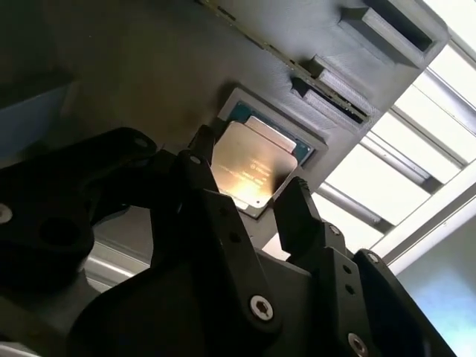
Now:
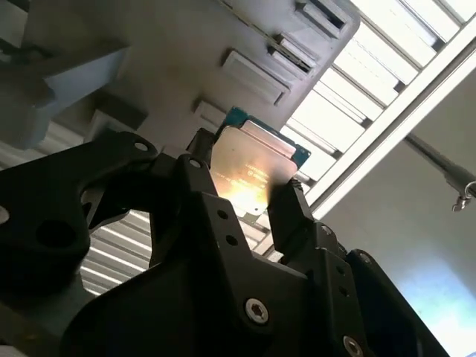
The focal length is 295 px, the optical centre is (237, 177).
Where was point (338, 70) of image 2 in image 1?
[398, 114]
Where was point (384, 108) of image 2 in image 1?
[462, 166]
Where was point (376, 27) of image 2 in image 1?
[465, 47]
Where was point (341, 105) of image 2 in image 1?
[398, 161]
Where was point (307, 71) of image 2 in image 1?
[360, 120]
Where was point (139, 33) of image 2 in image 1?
[86, 58]
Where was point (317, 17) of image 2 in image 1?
[384, 31]
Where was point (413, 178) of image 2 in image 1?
hidden
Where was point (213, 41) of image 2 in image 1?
[206, 70]
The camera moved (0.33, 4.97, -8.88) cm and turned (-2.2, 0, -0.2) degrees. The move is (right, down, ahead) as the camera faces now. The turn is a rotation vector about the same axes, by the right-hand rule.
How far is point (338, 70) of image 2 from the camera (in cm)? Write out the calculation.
Match in image 1: (398, 114)
Lens distortion: small
Corrected for the turn = (398, 114) rotated by (2.2, 0, 0.2) degrees = (400, 103)
Shift in x = 400 − 338 = 62 px
Pixels from centre = 400 − 237 = 163 px
Depth = (focal length × move right − pixels from centre × move ahead) ÷ shift = (295 × 0.33 − 163 × (-8.88)) ÷ 62 = (97.35 − (-1447.44)) ÷ 62 = 1544.79 ÷ 62 = 24.9 cm
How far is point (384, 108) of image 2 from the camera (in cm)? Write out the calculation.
Match in image 1: (462, 166)
Lens distortion: small
Corrected for the turn = (462, 166) rotated by (2.2, 0, 0.2) degrees = (463, 155)
Shift in x = 463 − 384 = 79 px
Pixels from centre = 463 − 237 = 226 px
Depth = (focal length × move right − pixels from centre × move ahead) ÷ shift = (295 × 0.33 − 226 × (-8.88)) ÷ 79 = (97.35 − (-2006.88)) ÷ 79 = 2104.23 ÷ 79 = 26.6 cm
